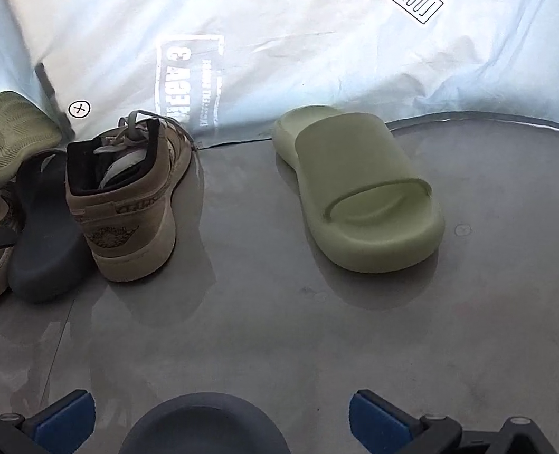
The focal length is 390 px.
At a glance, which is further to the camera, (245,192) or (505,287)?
(245,192)

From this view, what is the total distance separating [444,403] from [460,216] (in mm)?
180

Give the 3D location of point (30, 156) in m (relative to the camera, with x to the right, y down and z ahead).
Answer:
(-0.273, -0.092, 0.374)

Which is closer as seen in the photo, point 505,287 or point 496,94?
point 505,287

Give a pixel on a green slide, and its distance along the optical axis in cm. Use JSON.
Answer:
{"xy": [366, 202], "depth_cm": 29.6}

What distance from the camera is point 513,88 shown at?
1.461ft

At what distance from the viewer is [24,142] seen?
0.372 meters

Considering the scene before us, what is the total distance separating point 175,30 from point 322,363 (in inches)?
15.43

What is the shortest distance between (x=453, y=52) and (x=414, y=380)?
0.388m

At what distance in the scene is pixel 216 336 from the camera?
10.41 inches

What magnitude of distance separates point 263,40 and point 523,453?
0.449 m

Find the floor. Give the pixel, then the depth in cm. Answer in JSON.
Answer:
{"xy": [276, 329], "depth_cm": 26.4}

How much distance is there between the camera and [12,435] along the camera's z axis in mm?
62

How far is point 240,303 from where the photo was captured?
0.935 feet

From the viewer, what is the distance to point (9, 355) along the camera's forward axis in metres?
0.267

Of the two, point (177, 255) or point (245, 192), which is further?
point (245, 192)

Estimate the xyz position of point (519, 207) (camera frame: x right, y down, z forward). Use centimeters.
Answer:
(23.8, -3.0, 33.8)

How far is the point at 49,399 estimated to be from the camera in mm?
233

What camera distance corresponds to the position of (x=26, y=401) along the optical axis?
23.2 centimetres
